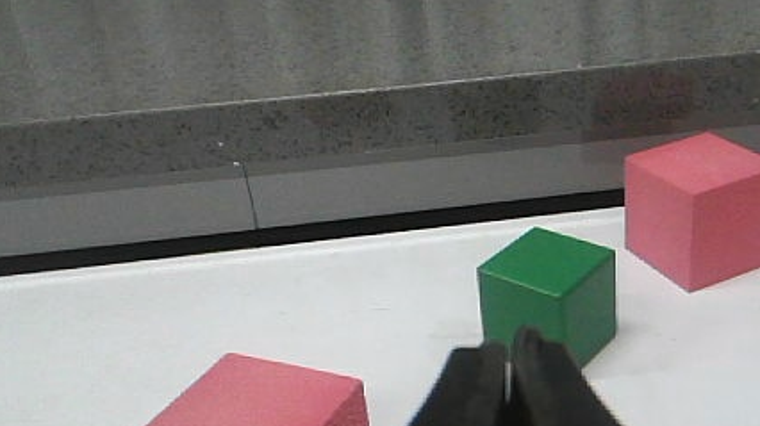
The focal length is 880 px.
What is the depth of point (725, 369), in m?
0.408
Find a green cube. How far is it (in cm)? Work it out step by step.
Position in the image: (550, 282)
Endpoints: (479, 274), (615, 311)
Apparent size = √((615 − 479)² + (311 − 274)²) = 141 px
True size ≈ 6.9 cm
Distance = focal length × true size / apparent size = 880 × 6.9 / 141 = 43.1 cm
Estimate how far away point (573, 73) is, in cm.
51.4
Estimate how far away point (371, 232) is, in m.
0.559
